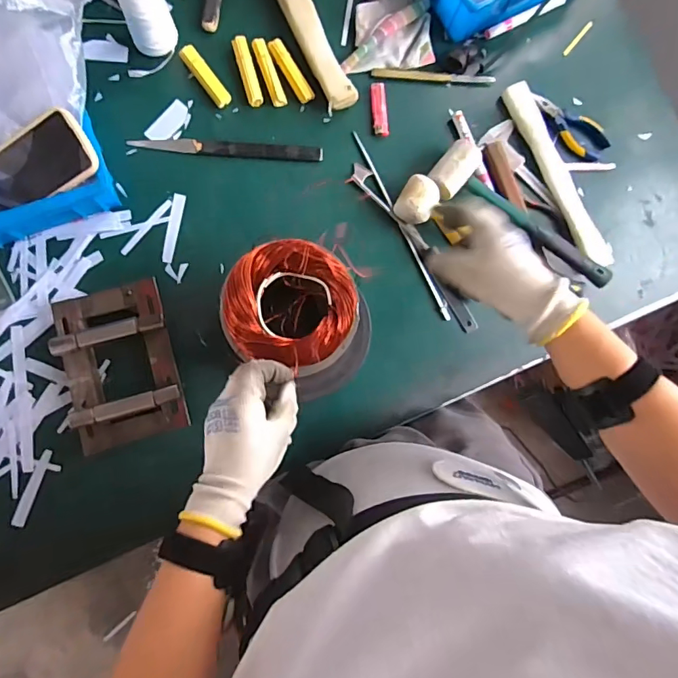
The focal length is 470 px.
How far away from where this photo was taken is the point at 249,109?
25.81 inches

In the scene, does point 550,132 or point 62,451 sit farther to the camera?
point 550,132

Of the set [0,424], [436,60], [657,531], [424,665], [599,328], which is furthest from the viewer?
[436,60]

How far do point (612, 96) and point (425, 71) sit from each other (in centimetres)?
29.7

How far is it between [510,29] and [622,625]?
805 millimetres

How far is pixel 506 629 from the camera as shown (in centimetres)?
22.0

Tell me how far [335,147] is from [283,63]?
141 mm

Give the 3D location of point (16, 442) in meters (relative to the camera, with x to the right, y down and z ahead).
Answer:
(-0.421, 0.133, 0.598)

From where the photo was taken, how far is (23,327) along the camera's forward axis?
1.978 ft

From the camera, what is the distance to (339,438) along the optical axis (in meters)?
0.626

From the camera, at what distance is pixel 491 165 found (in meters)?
0.685

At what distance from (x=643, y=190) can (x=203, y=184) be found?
669mm

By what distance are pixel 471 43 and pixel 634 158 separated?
0.309 metres

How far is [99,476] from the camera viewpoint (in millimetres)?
603

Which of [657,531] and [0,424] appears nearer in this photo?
[657,531]

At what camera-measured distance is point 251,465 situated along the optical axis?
41.0 centimetres

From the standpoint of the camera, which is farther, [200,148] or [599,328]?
[200,148]

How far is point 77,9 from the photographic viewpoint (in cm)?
53.5

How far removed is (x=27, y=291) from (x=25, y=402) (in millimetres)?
147

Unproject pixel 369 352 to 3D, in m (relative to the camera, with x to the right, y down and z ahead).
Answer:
(0.041, 0.018, 0.657)

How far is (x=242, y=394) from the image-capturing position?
411mm

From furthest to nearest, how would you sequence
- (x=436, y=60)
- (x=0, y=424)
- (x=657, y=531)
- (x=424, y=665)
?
1. (x=436, y=60)
2. (x=0, y=424)
3. (x=657, y=531)
4. (x=424, y=665)

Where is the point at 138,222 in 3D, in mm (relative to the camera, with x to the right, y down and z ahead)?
(-281, -165, 634)
